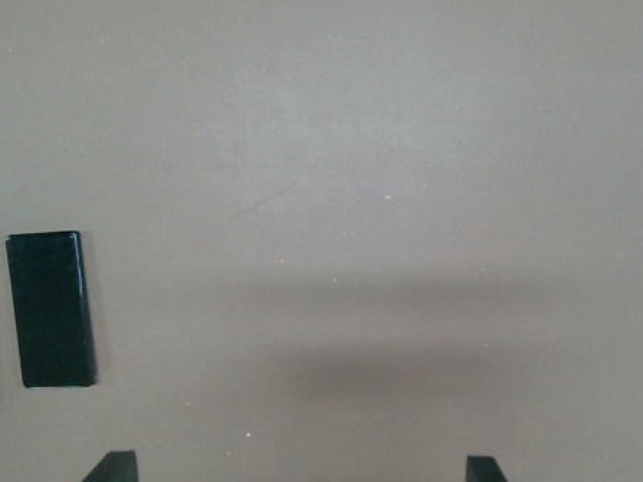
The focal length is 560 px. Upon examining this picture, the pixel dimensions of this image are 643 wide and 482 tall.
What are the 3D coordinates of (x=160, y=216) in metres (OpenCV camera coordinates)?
(-0.157, -0.023, 0.552)

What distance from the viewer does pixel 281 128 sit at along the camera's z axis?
53.6 cm

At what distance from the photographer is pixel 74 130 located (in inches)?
21.68

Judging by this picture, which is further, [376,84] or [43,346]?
[43,346]

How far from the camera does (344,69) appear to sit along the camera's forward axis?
52.7 centimetres

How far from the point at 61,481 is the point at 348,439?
0.308 m

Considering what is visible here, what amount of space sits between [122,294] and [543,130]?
43.8cm

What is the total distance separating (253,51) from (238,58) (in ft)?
0.054

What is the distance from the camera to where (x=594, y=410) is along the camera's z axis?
53.7 cm

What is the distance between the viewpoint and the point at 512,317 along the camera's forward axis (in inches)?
21.08

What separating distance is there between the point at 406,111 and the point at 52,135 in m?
0.342

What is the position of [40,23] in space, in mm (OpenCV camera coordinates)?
(-265, -205, 544)

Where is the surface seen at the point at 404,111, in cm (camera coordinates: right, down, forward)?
(7.9, -12.1, 52.6)

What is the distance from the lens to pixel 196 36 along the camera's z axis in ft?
1.754

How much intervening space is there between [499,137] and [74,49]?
41.2 cm

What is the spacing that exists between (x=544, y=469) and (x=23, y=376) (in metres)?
0.539

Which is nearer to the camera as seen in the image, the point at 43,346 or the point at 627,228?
the point at 627,228

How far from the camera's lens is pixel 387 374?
0.549 meters

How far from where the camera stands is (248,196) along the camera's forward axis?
544 millimetres

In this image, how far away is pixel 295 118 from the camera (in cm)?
53.4
